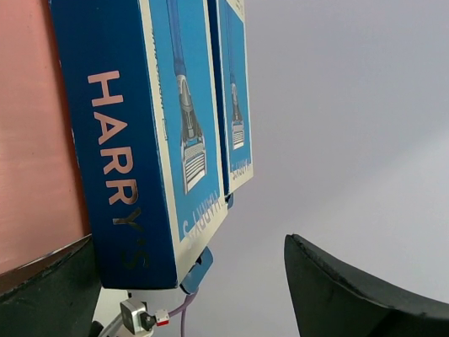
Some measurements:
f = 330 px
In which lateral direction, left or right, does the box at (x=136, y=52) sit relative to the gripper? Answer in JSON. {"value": "left"}
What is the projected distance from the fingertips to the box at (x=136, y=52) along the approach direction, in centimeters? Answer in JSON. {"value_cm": 3}
